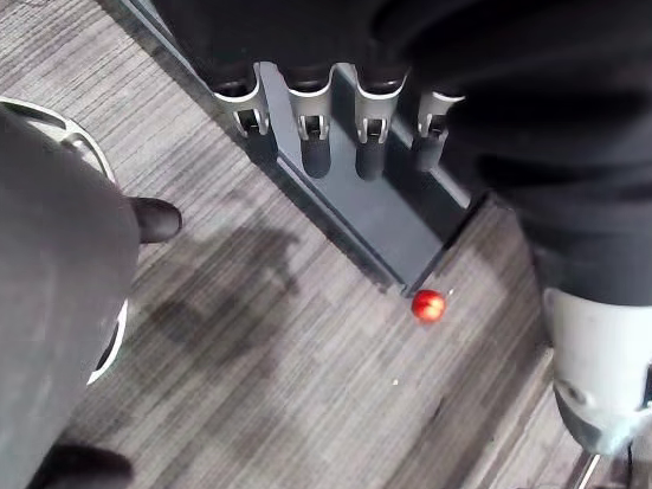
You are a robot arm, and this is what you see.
Input: Looking at this photo, is the point at column 157, row 137 farther from the camera than the point at column 361, row 281? Format: JSON
Output: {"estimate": false}
Input: If you stretched a string from the point at column 157, row 137 straight to the point at column 244, row 371, how long would it be, in m? Round it. Format: JSON
Output: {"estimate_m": 0.38}
Input: Depth check: is the point at column 644, row 310 in front of the point at column 58, row 27 from the camera's point of view? Format: JSON
Output: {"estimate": true}
Input: distance camera the point at column 244, row 371
[m] Round it. Format: JSON
Output: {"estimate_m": 0.59}
Input: How much distance separates the camera from the point at column 245, row 227, in m? Round it. Format: JSON
Output: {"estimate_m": 0.60}
Input: Kindly provide the distance between the point at column 245, row 227 and the point at column 644, row 310. [m] Round it. Format: JSON
Output: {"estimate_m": 0.56}
